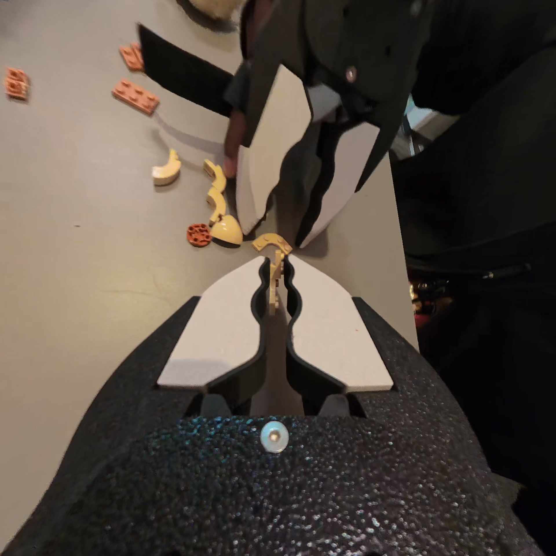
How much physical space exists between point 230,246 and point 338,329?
0.109 meters

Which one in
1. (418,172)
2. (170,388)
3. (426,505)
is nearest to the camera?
(426,505)

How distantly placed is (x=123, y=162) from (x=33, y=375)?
0.411 feet

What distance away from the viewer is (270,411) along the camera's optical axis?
0.491ft

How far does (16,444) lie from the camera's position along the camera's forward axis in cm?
10.0

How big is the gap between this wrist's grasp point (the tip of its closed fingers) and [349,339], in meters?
0.077

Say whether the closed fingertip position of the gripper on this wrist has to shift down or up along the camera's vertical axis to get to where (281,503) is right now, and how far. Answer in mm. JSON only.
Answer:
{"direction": "down", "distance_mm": 50}

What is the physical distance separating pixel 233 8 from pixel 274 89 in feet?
0.560

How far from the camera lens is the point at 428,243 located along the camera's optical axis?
0.268 meters

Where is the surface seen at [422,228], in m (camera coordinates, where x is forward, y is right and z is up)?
(0.277, 0.171, 0.059)

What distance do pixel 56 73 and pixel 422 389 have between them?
247mm

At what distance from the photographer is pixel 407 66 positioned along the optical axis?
0.130 m

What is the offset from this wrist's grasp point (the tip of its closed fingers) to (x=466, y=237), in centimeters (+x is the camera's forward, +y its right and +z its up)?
(9.9, 19.6, 3.1)

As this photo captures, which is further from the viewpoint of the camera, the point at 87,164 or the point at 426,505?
the point at 87,164

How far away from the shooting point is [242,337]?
0.077m

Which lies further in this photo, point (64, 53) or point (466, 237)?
point (466, 237)

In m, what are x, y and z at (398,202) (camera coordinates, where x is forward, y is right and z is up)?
(0.308, 0.159, 0.099)

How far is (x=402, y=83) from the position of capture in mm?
134

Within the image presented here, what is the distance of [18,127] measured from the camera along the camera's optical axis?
128 mm

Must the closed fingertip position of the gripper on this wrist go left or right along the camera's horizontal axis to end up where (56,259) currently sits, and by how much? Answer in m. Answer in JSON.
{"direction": "left", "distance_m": 0.114}

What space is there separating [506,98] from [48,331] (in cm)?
40.7

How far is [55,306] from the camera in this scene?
0.383 feet

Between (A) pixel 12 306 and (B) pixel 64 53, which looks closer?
(A) pixel 12 306

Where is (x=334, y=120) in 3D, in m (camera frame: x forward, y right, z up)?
(0.165, 0.040, 0.111)

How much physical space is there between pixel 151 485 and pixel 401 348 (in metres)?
0.071

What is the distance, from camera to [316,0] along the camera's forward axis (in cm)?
10.4

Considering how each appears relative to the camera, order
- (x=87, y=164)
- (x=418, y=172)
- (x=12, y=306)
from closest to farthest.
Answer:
(x=12, y=306)
(x=87, y=164)
(x=418, y=172)
